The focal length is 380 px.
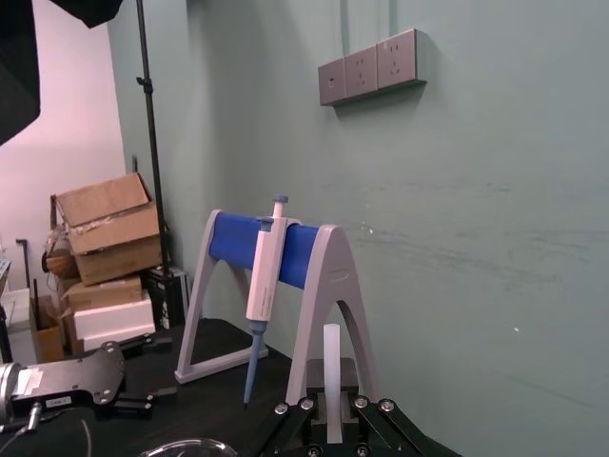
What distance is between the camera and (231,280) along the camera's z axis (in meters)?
1.455

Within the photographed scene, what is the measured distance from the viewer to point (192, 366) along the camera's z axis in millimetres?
621

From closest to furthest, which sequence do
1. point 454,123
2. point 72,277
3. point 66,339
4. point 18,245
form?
point 454,123 → point 66,339 → point 72,277 → point 18,245

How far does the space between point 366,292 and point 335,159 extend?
321 mm

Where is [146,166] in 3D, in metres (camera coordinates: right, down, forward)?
(-0.877, -0.370, 2.016)

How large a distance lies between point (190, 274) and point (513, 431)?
142.0 cm

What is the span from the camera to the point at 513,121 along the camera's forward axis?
577 mm

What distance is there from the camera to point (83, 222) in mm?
1603

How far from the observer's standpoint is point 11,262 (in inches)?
81.49

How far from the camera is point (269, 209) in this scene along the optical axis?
113.6 centimetres

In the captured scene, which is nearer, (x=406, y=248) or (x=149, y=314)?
(x=406, y=248)

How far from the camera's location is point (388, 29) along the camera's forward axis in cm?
73.0

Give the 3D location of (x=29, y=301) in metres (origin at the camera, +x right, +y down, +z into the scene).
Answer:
(-1.318, 0.315, 1.751)

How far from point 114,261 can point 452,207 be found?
1.534 meters

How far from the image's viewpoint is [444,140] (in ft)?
2.195

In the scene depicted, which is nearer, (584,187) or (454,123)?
(584,187)

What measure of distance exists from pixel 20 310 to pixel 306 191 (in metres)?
1.468

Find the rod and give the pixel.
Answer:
(332, 366)
